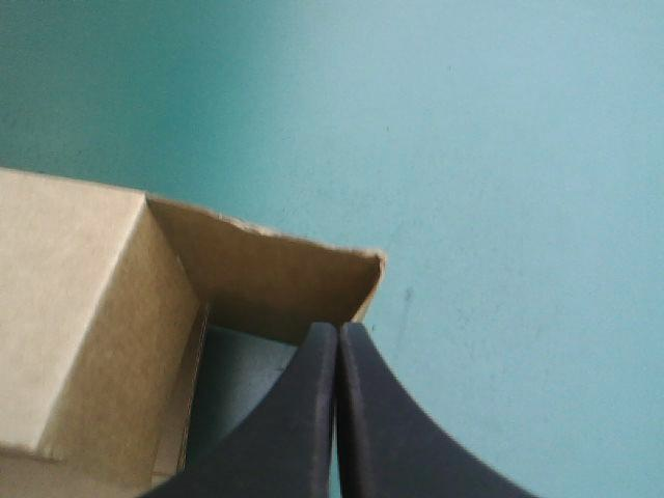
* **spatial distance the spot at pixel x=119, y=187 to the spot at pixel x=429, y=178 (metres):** 0.252
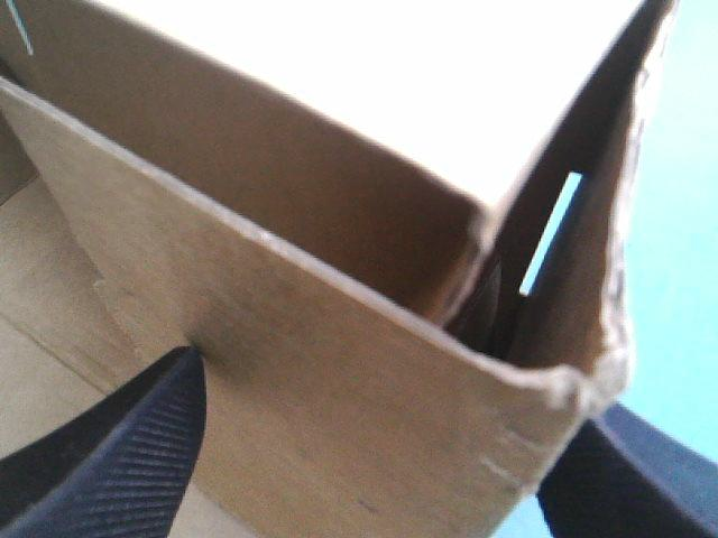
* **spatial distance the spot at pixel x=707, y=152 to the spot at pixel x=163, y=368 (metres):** 0.329
